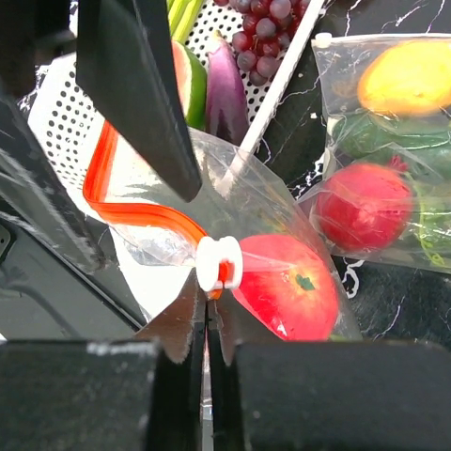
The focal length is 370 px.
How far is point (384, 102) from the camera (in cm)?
32.2
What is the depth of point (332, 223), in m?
0.30
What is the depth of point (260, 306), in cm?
17.4
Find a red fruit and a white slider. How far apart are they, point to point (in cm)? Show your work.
Red fruit: pixel (364, 204), depth ≈ 27.5 cm
White slider: pixel (213, 253), depth ≈ 11.5 cm
Offset in the image plane ≈ 11.7 cm
Depth offset = 27.5 - 11.5 = 16.0 cm
Distance = √(offset in the image plane² + depth offset²) = √(11.7² + 16.0²) = 19.8 cm
